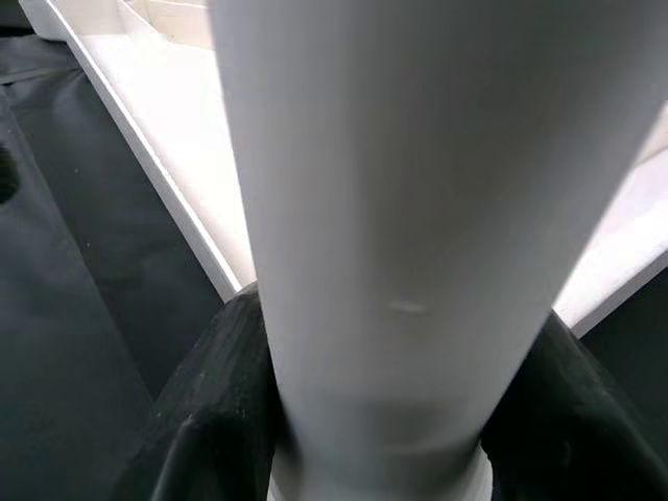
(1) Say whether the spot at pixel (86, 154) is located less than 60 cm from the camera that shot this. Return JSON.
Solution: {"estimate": true}
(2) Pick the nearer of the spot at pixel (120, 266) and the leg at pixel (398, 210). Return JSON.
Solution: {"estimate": "leg at pixel (398, 210)"}
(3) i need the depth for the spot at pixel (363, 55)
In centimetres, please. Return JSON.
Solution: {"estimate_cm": 4.0}
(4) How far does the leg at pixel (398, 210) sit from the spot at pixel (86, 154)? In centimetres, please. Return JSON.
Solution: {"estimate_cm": 26.9}
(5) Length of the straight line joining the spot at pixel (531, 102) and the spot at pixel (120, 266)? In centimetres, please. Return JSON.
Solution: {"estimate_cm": 19.5}
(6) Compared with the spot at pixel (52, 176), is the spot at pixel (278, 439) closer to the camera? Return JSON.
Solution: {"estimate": true}
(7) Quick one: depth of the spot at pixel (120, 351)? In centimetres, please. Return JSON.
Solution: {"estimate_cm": 16.4}
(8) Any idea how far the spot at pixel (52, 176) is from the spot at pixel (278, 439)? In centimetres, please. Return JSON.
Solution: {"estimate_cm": 23.9}
